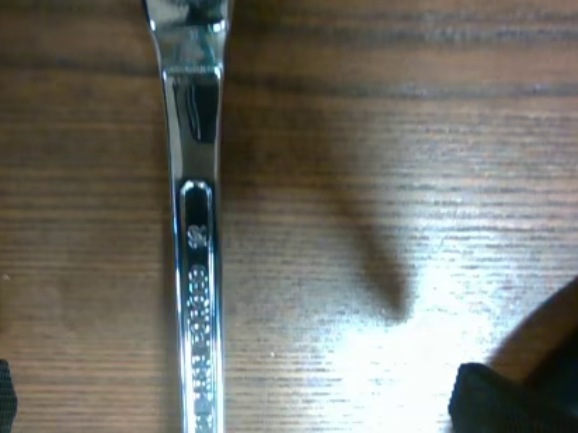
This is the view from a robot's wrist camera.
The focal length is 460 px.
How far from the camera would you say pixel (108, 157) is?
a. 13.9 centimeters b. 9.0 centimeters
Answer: b
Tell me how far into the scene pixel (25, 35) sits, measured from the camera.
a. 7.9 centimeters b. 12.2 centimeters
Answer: a
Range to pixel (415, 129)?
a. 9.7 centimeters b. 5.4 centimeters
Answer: a
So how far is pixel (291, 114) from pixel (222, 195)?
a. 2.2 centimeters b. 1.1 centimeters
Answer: a
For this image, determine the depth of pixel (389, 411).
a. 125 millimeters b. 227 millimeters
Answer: a
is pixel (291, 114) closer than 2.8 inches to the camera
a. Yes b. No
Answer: b
